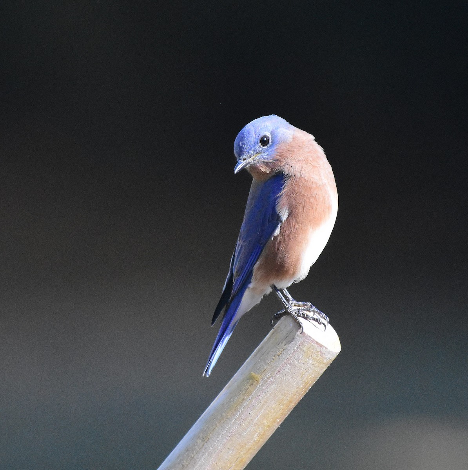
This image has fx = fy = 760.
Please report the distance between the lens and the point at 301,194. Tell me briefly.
About 38.9 cm from the camera.
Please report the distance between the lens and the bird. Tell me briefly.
About 39.5 cm from the camera.
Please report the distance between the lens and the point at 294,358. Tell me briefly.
About 29.7 cm from the camera.
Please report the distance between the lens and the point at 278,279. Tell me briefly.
About 40.4 cm from the camera.
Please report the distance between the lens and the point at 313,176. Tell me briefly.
About 39.2 cm from the camera.
